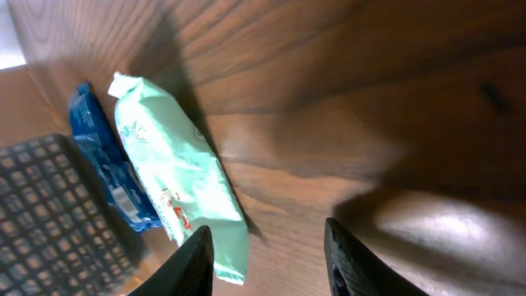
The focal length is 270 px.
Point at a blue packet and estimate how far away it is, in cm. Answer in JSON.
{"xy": [126, 197], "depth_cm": 30.0}
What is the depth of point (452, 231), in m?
0.066
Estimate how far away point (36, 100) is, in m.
0.803
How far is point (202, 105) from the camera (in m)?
0.127
